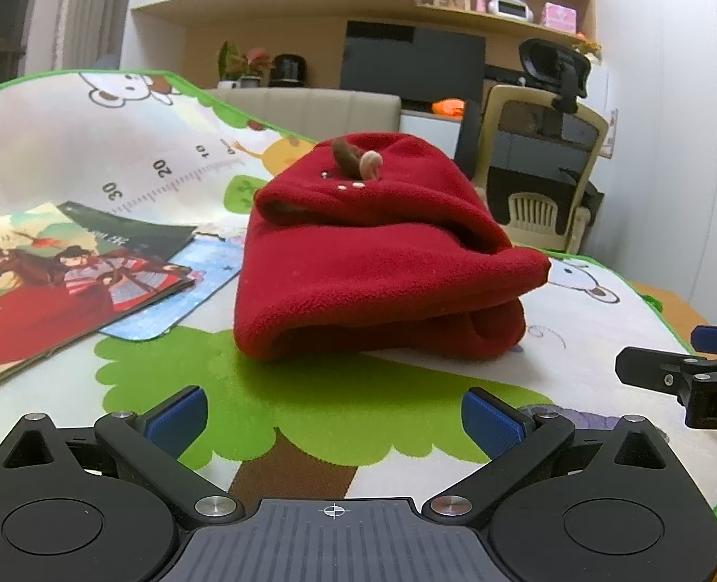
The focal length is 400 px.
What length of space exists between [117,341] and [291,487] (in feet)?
0.52

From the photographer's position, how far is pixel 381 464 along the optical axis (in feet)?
0.54

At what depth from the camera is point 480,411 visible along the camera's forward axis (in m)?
0.12

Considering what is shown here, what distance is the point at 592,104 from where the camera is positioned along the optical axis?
1.46 metres

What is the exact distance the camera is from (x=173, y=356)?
0.727 ft

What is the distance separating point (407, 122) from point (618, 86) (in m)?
0.96

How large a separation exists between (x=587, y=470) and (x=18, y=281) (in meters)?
0.38

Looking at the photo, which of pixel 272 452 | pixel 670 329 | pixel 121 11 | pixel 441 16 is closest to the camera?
pixel 272 452

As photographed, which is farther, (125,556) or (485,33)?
(485,33)

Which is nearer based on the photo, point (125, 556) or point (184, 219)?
point (125, 556)

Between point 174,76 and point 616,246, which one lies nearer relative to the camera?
point 174,76

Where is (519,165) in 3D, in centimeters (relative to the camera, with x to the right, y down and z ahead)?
(52.4, -40.4, 118.2)

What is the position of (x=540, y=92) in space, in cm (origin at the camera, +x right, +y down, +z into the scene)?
(54.5, -58.3, 98.7)

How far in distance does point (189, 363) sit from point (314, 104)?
147.7 cm

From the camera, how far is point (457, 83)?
66.95 inches

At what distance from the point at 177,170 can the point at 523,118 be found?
1.00 meters

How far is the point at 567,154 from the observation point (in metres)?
1.15

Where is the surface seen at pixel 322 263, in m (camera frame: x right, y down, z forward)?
(-0.021, -0.016, 0.229)

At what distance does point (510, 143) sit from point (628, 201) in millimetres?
563

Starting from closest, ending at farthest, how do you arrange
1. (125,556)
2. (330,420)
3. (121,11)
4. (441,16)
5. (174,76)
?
(125,556), (330,420), (174,76), (441,16), (121,11)

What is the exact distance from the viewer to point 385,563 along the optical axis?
48 mm

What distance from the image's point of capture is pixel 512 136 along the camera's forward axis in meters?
1.12

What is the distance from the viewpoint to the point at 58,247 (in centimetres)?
31.9
